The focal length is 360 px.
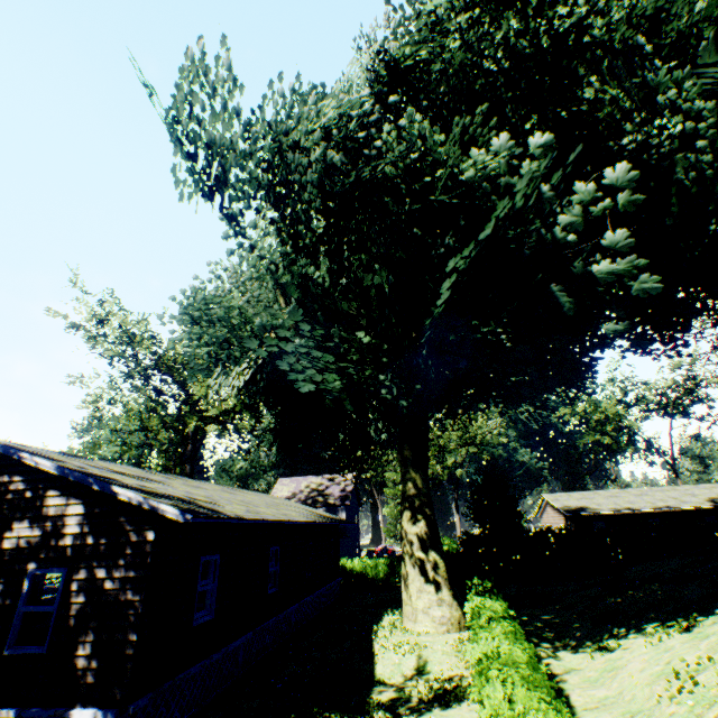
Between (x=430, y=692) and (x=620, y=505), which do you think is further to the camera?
(x=620, y=505)

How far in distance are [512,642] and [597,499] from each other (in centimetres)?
3927

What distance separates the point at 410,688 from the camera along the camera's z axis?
991cm

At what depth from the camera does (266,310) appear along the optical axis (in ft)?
52.3

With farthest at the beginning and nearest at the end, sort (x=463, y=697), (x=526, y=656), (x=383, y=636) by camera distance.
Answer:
(x=383, y=636) → (x=463, y=697) → (x=526, y=656)

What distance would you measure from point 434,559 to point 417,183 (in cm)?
1394

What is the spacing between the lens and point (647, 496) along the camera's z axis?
37906 millimetres

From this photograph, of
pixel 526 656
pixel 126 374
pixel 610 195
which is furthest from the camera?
pixel 126 374

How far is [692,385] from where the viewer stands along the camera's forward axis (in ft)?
169

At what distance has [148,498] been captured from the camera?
812 centimetres

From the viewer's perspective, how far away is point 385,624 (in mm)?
14703

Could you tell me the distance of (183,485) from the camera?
13594mm

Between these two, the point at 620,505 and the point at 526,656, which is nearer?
the point at 526,656

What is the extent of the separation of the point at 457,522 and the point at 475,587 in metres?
44.2

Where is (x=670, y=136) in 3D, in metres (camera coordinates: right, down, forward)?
(9.07, -6.49, 10.46)

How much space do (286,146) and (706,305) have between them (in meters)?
19.8

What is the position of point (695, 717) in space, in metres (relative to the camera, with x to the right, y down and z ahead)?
(5.51, 5.87, 5.88)

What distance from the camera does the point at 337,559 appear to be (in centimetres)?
2478

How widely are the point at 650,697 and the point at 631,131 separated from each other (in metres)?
14.9

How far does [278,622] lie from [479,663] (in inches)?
436

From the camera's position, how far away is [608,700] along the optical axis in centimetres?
798

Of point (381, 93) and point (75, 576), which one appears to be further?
point (381, 93)

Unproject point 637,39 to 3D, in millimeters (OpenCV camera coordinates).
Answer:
(9495, -10870, 12227)
